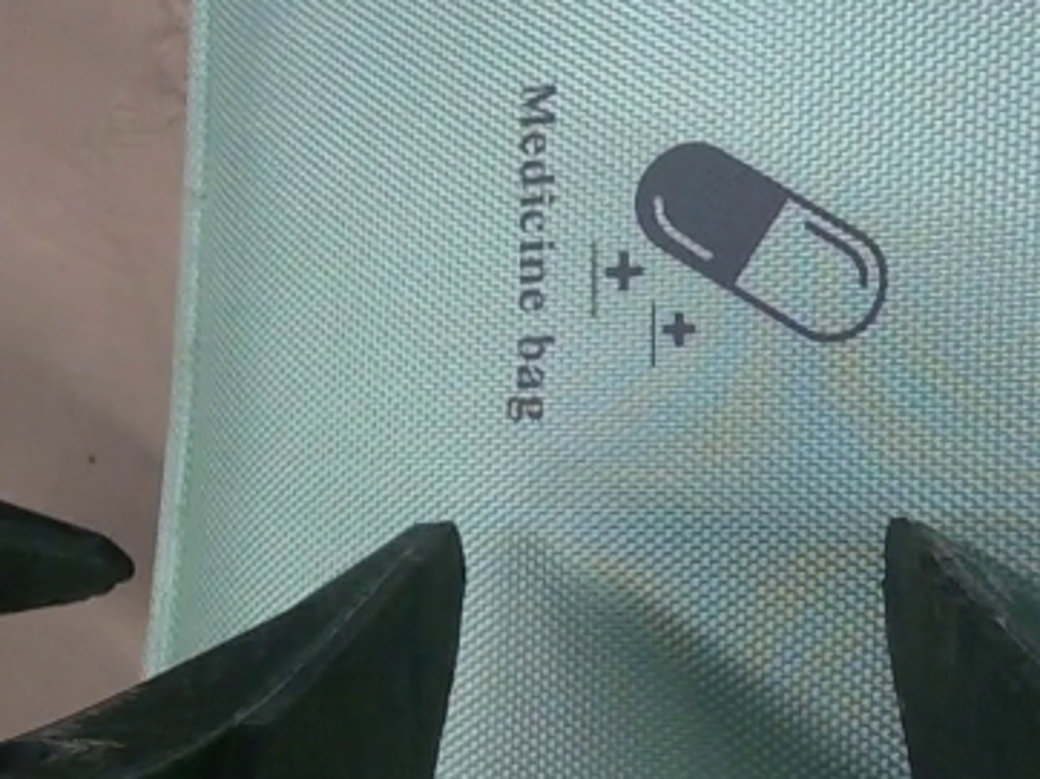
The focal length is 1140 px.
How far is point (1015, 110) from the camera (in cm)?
14.8
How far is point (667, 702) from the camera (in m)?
0.162
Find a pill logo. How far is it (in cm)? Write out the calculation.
Pixel: (780, 251)
Opposite edges: (732, 291), (792, 193)
Apparent size = √((792 - 732)² + (291 - 193)²) = 115 px
True size ≈ 1.6 cm
Distance = focal length × true size / apparent size = 1140 × 1.6 / 115 = 15.9 cm
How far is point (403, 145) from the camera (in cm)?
18.6
